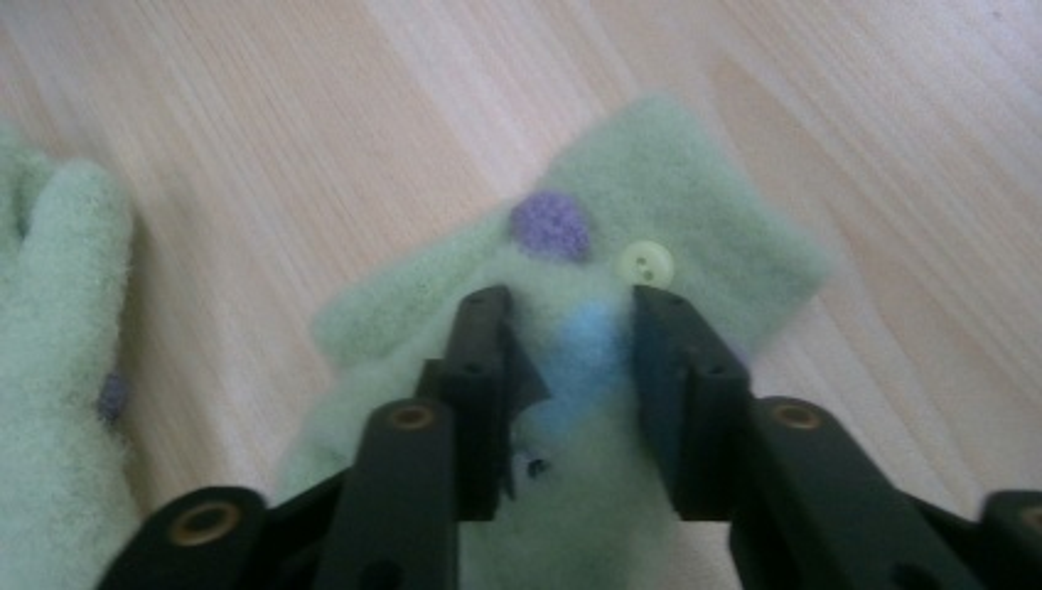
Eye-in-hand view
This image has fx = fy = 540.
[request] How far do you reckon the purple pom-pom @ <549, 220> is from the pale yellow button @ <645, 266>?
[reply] 0.8 in
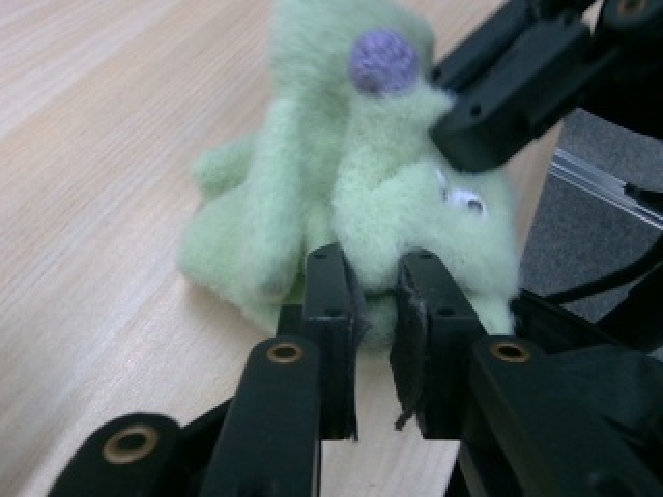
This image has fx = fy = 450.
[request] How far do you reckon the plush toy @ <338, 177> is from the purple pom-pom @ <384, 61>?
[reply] 1.0 in
